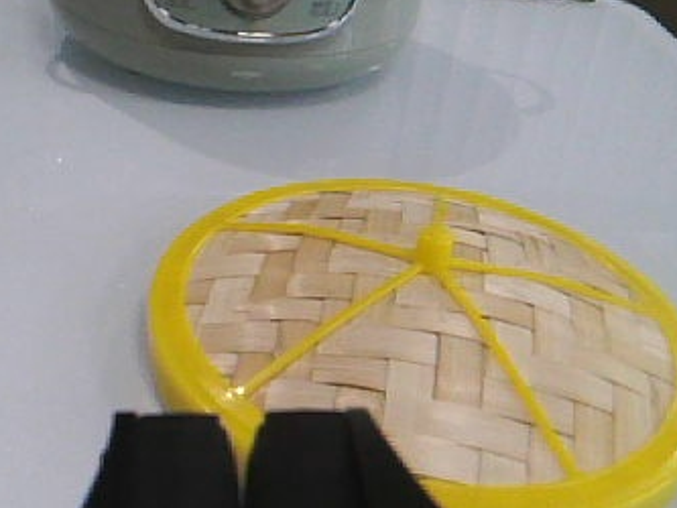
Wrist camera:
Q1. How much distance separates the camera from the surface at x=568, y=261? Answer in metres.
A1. Somewhere near 0.445 metres.

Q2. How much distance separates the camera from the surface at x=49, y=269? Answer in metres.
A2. Somewhere near 0.431 metres.

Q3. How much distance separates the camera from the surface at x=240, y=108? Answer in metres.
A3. Somewhere near 0.602 metres.

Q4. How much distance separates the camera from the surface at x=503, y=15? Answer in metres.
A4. Somewhere near 0.823 metres.

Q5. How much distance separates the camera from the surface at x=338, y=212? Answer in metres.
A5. Somewhere near 0.448 metres.

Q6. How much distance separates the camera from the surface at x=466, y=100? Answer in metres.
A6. Somewhere near 0.658 metres.

